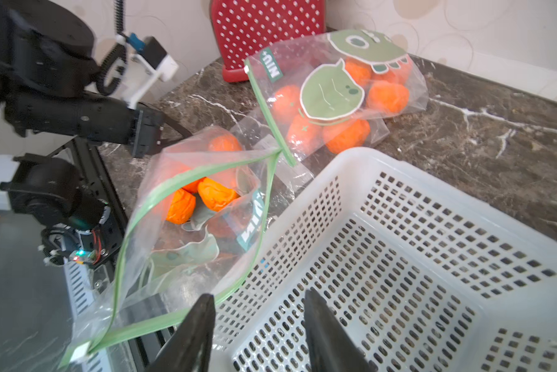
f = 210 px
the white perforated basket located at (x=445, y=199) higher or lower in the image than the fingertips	higher
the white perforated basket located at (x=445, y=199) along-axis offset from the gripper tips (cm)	13.2
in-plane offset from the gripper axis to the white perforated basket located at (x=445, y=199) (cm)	19.9 to the right and 2.5 down
